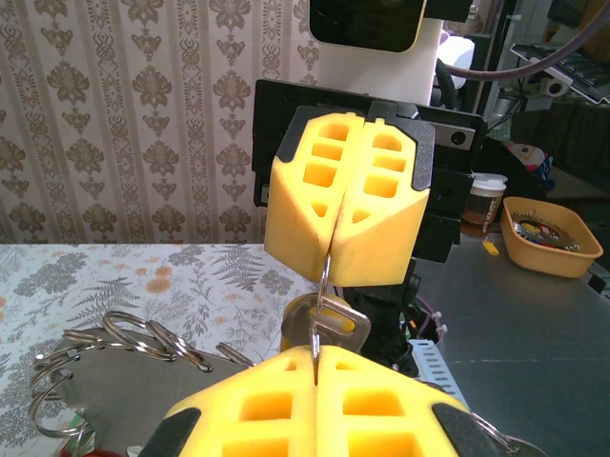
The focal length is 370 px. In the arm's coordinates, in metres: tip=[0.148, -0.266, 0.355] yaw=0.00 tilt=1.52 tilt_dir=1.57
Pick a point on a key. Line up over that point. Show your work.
Key: pixel (334, 323)
Going straight down, the gripper lands: below the image
Offset right in the image ≈ 0.006 m
Offset up in the image ≈ 0.019 m
Image right, in the arm's axes = (cos(yaw), sin(yaw)) = (cos(0.00), sin(0.00)) = (1.000, 0.000)
Image up, in the arm's axes = (-sin(yaw), cos(yaw)) = (0.000, 1.000)
Move = offset right * image right + offset up * image up = 0.006 * (1.000, 0.000) + 0.019 * (0.000, 1.000) = (0.006, 0.019) m
New position = tip + move = (0.148, -0.266) + (0.006, 0.019) = (0.154, -0.247) m
Distance to move = sqrt(0.006^2 + 0.019^2) = 0.01992 m
Lined up already (within 0.02 m)? 0.01992 < 0.02, so yes
